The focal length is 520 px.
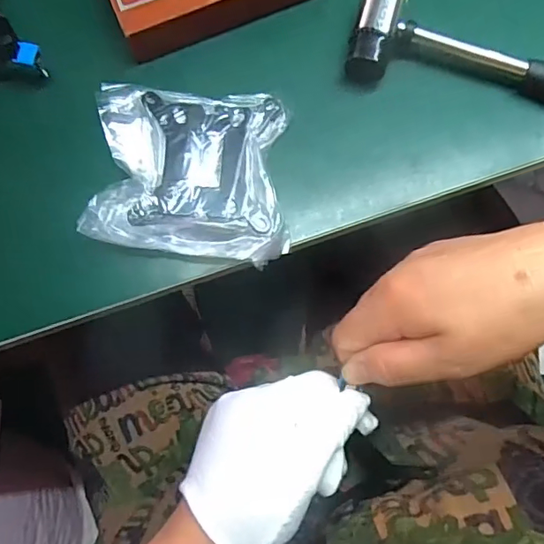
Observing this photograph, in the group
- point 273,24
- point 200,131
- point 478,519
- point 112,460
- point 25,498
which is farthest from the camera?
point 25,498

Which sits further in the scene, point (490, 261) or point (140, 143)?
point (140, 143)

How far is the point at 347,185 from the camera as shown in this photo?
336mm

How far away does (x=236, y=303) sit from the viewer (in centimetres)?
79.5

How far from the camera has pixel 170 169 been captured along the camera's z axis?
1.078 ft

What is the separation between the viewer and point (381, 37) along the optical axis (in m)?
0.318

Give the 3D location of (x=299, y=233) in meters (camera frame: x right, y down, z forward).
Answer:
(0.018, -0.024, 0.331)

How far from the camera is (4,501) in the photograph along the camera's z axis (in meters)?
0.807

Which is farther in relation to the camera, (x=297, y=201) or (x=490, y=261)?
(x=297, y=201)

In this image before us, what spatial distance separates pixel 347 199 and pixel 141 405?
0.956ft

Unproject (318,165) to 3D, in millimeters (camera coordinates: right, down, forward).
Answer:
(30, -69, 340)

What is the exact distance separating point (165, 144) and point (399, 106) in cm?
15.5

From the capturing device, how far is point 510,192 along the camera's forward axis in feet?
2.559

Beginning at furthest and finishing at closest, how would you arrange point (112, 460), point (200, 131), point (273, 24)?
point (112, 460) → point (273, 24) → point (200, 131)

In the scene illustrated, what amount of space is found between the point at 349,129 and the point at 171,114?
0.381ft

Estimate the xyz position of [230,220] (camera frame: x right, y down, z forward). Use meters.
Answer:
(-0.025, -0.032, 0.320)

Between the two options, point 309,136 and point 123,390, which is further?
point 123,390

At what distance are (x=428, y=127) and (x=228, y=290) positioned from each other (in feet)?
1.628

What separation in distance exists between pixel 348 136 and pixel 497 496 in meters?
0.226

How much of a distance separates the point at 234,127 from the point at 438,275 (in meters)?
0.159

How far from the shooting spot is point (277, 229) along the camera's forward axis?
0.321 meters

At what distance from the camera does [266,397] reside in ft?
0.973

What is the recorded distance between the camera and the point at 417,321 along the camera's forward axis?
10.07 inches
